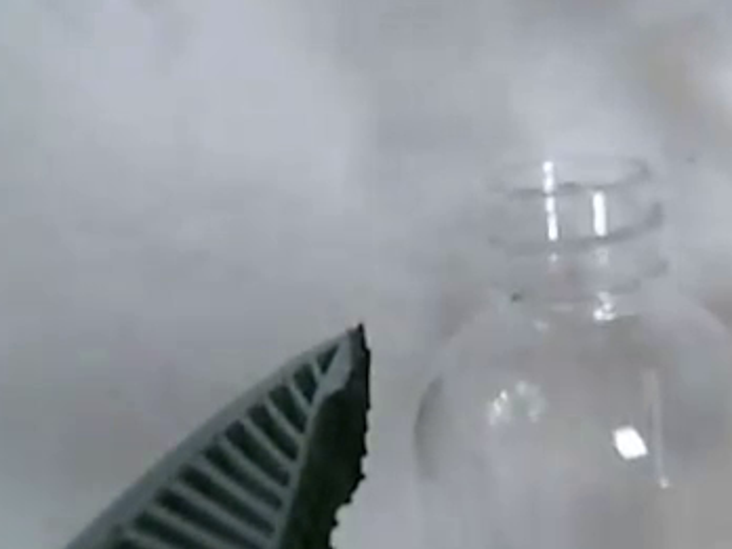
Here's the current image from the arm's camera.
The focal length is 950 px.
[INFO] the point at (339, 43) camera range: 4.9 inches.
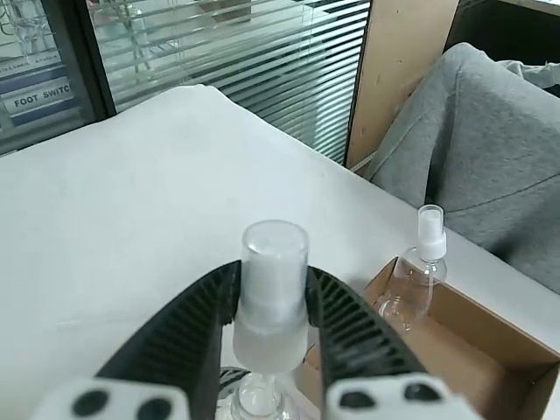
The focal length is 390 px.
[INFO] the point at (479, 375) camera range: 13.7 inches.
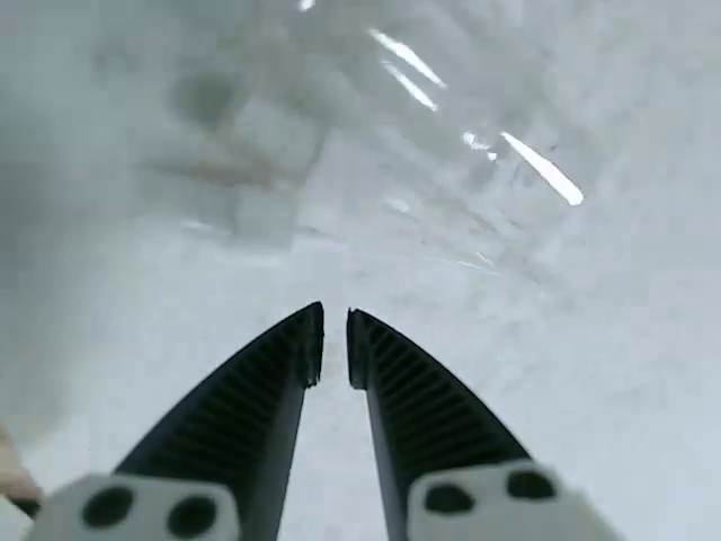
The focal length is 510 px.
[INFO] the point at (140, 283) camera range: 7.1 inches.
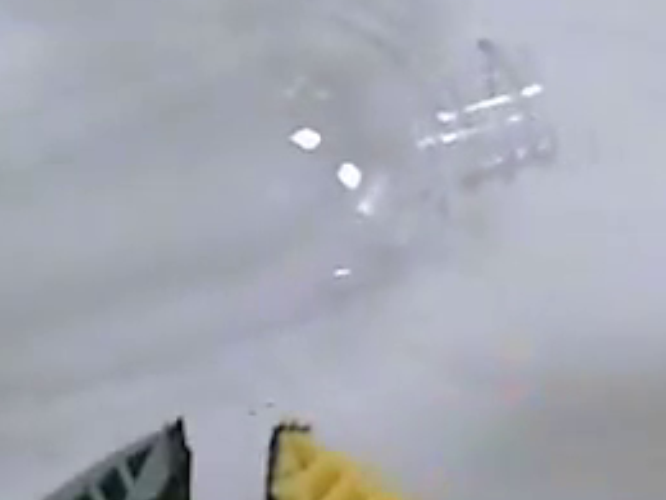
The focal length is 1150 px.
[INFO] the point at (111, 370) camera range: 7.6 inches.
